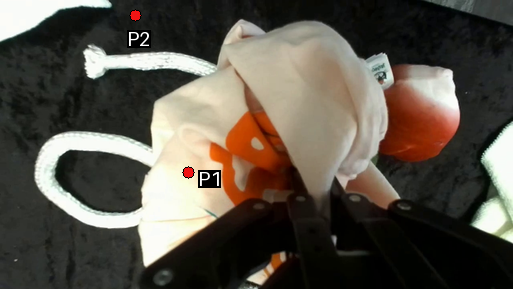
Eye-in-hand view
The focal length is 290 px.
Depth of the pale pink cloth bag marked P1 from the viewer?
15.9 centimeters

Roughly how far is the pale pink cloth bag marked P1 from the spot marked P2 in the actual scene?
16.3 centimeters

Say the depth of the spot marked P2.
24.5 centimeters

